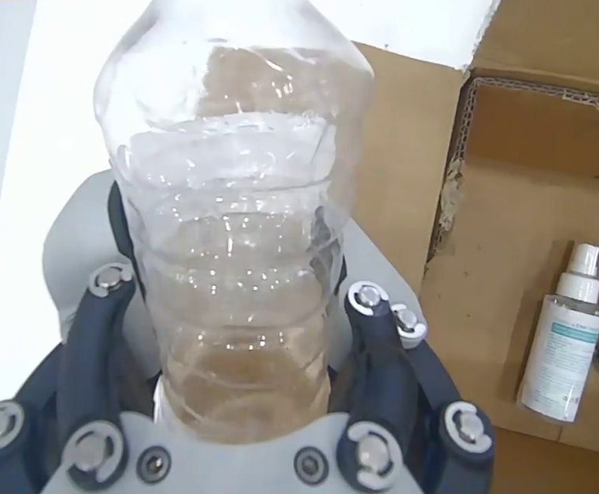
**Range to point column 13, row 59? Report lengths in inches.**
approx. 37.9in

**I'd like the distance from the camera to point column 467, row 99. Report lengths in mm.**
approx. 190mm

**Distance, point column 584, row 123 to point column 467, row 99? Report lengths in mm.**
approx. 78mm

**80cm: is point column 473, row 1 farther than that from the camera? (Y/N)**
N

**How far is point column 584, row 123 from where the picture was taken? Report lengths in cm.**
approx. 21.5cm

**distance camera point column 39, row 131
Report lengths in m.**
approx. 0.360m

